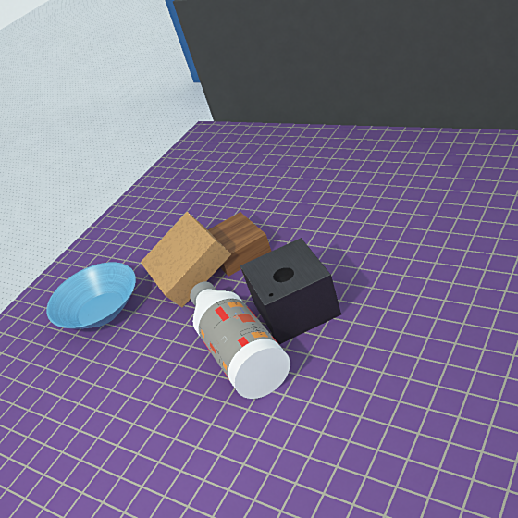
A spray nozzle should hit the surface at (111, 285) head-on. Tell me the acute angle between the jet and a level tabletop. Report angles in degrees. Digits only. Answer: 47
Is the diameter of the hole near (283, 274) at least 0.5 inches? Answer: Yes
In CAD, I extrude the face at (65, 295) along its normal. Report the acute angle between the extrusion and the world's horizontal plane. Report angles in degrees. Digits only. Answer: 42
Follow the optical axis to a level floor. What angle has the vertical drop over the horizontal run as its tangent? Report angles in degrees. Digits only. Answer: 37
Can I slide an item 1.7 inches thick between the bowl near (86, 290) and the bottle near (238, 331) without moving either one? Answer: Yes
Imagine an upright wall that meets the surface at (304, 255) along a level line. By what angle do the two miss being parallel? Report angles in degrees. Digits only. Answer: 90
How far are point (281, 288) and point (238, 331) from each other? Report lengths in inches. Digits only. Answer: 2.7
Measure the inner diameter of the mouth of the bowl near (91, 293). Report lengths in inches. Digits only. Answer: 4.3
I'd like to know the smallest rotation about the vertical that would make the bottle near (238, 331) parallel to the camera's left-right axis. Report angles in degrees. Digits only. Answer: 62
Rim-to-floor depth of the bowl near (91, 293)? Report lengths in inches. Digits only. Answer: 1.1
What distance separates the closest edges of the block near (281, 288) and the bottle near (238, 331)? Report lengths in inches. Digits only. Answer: 0.3
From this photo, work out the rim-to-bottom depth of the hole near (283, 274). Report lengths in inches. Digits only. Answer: 0.4
